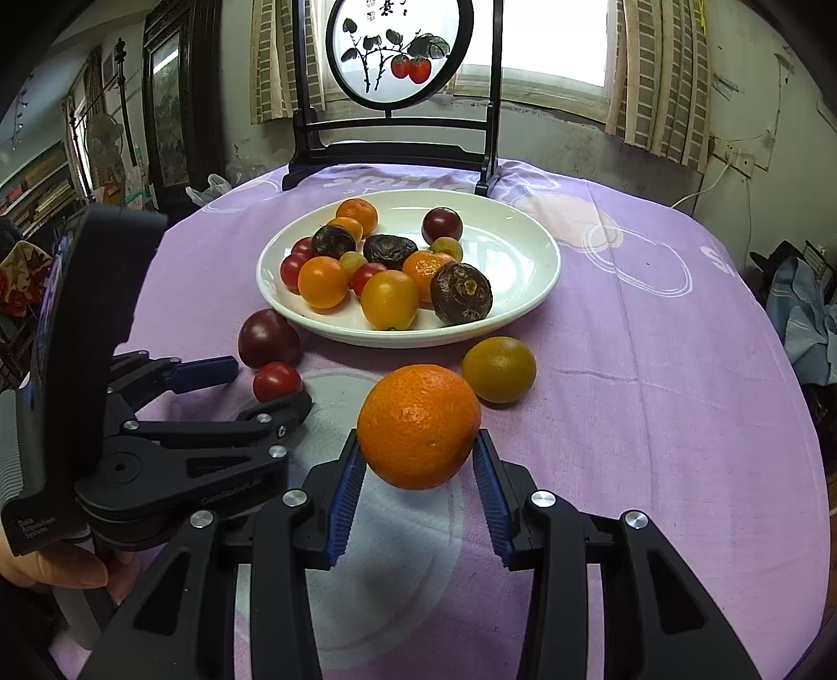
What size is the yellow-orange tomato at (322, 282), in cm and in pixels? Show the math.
Physical size ≈ 3.5 cm
Edges: (304, 299), (341, 266)
Size in the image = √((341 − 304)² + (299 − 266)²) = 50 px
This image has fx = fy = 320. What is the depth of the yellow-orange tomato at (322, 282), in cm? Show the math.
Distance from the camera = focal length × physical size / size in the image = 320 × 3.5 / 50 = 22.4 cm
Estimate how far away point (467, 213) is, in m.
0.322
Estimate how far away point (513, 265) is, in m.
0.267
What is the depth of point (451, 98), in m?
0.816
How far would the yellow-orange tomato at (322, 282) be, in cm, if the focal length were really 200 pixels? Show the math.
Distance from the camera = focal length × physical size / size in the image = 200 × 3.5 / 50 = 14.0 cm
